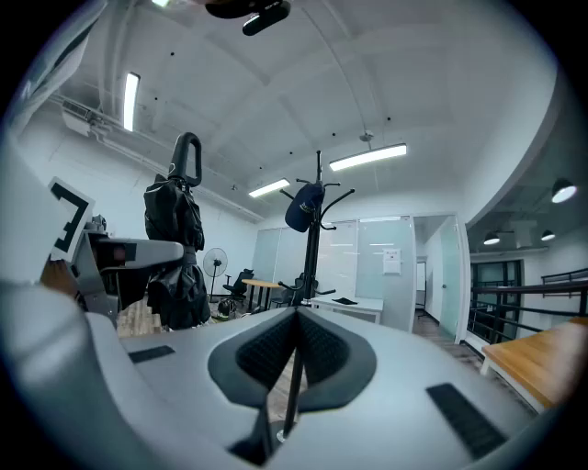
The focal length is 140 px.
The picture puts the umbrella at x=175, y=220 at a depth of 14 cm.
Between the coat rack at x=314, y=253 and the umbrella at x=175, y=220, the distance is 57 cm.
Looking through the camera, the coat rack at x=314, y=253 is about 65 cm away.
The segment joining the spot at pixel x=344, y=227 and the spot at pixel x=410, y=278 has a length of 171 cm.
